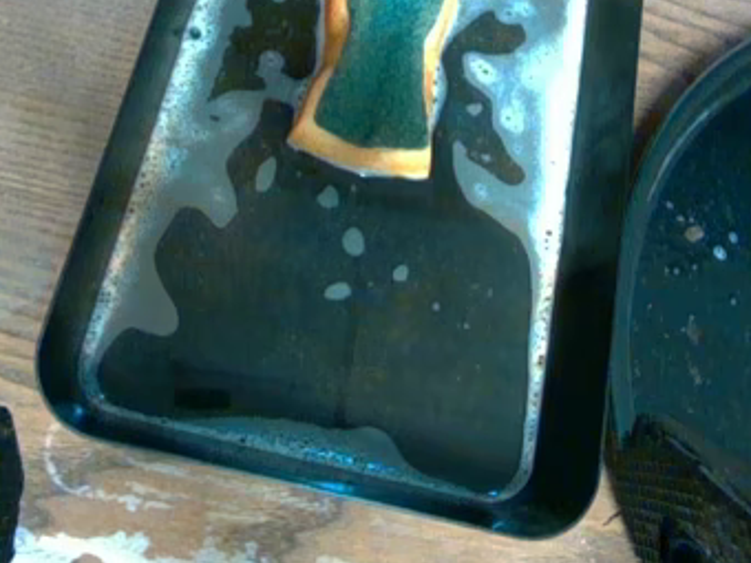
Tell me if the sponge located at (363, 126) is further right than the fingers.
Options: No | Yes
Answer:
Yes
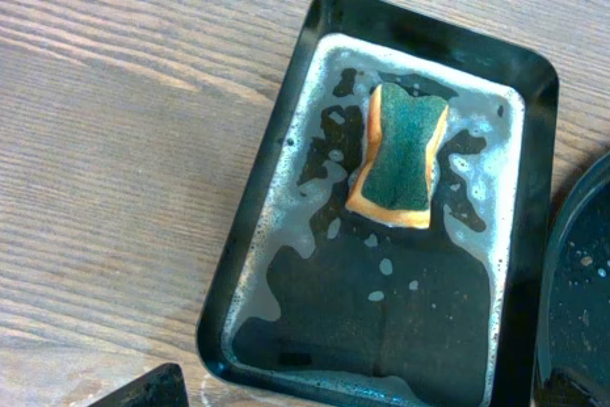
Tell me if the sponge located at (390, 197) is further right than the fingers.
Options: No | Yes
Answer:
Yes
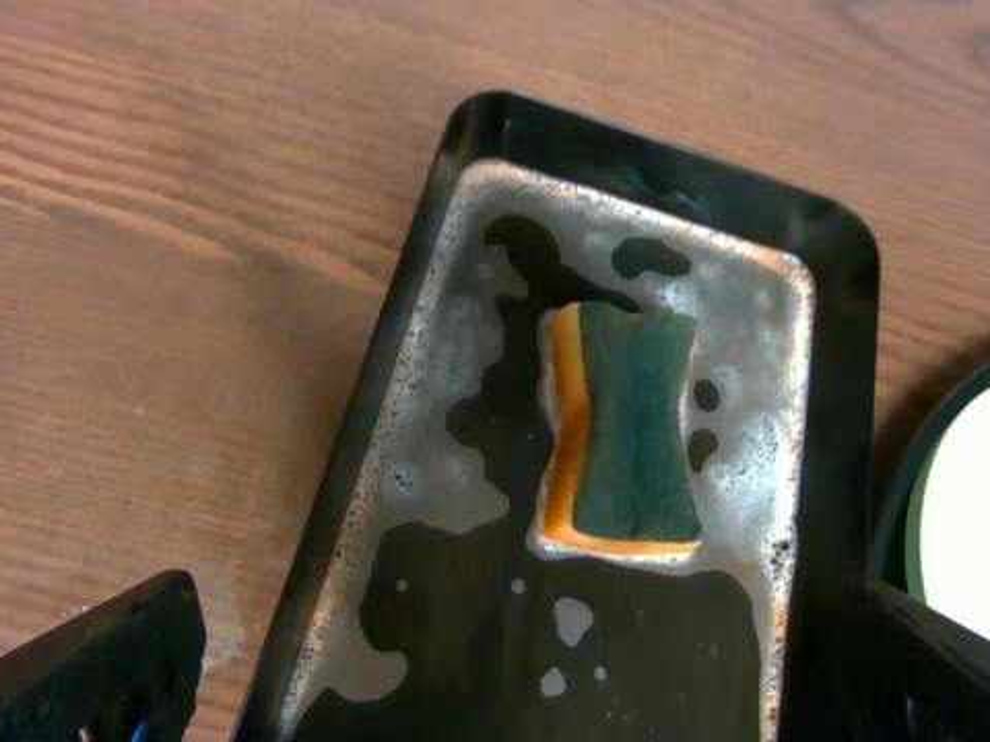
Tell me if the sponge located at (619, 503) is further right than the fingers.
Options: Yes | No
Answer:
Yes
